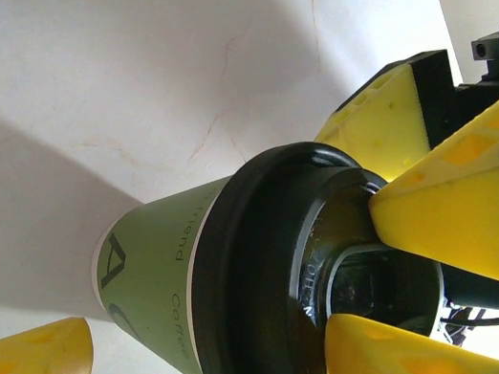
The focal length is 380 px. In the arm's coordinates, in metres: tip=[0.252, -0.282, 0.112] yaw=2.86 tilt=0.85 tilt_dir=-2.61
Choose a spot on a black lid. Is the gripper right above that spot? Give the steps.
Black lid: pixel (247, 284)
Going straight down, the gripper lands at: (205, 336)
Gap right in the picture ≈ 0.002 m
Gap up in the picture ≈ 0.013 m
Picture right, in the arm's axes = (cos(yaw), sin(yaw)) = (cos(2.86), sin(2.86)) = (-0.961, 0.278)
Picture up, in the arm's axes = (-sin(yaw), cos(yaw)) = (-0.278, -0.961)
Move = gap right × picture right + gap up × picture up = 0.002 × (-0.961, 0.278) + 0.013 × (-0.278, -0.961) = (-0.006, -0.012) m
Target = tip + move = (0.252, -0.282) + (-0.006, -0.012) = (0.246, -0.294) m
Distance to move = √((-0.006)² + (-0.012)²) = 0.013 m
Lined up (within 0.02 m)? 0.013 < 0.02, so yes
